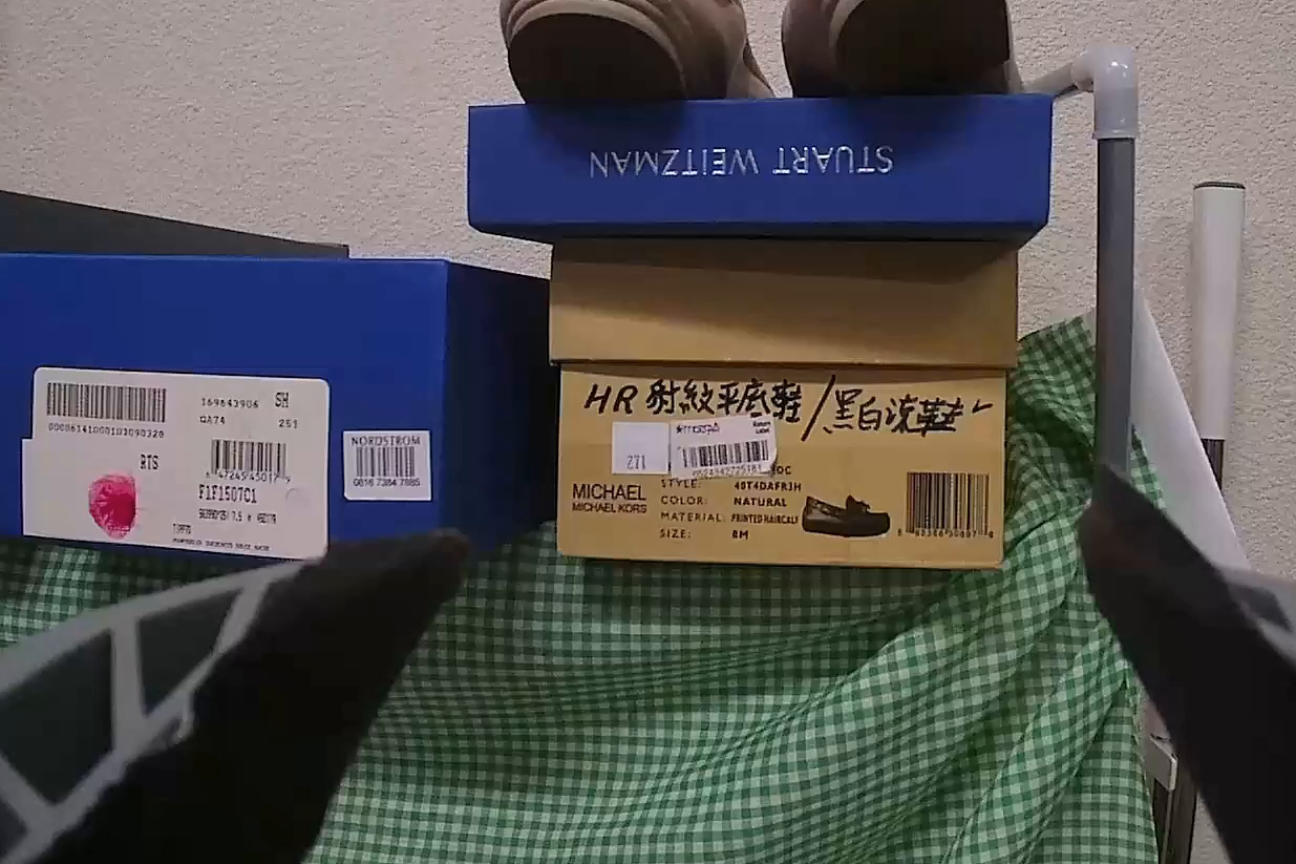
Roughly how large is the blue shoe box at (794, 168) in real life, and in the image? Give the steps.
Actual size ≈ 16.6 cm
Edges: (467, 168), (1050, 168)
Apparent size = 1050 - 467 = 583 px
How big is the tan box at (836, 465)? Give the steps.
Actual size ≈ 13.9 cm
Edges: (558, 461), (1004, 469)
Apparent size = sqrt((1004 - 558)^2 + (469 - 461)^2) = 446 px
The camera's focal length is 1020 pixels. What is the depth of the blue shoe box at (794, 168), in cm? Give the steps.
Depth = focal length * actual size / apparent size = 1020 * 16.6 / 583 = 29.0 cm
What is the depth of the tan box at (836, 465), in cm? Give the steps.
Depth = focal length * actual size / apparent size = 1020 * 13.9 / 446 = 31.8 cm
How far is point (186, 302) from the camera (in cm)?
28.4
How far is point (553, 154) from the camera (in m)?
0.292
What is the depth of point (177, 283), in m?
0.284
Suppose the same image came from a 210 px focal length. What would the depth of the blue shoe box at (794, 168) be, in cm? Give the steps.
Depth = focal length * actual size / apparent size = 210 * 16.6 / 583 = 6.0 cm
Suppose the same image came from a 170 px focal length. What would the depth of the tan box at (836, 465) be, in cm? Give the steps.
Depth = focal length * actual size / apparent size = 170 * 13.9 / 446 = 5.3 cm
